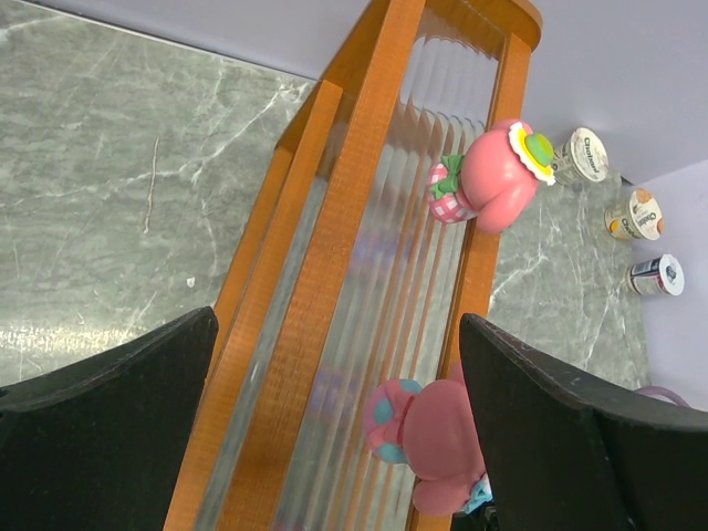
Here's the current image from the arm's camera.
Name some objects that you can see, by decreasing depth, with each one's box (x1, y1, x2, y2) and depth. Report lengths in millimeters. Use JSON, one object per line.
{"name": "yogurt cup", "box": [604, 188, 664, 240], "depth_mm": 758}
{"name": "yogurt cup", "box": [626, 254, 685, 296], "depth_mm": 730}
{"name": "yogurt cup", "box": [552, 127, 608, 185], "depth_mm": 712}
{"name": "wooden rack", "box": [165, 0, 541, 531], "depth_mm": 207}

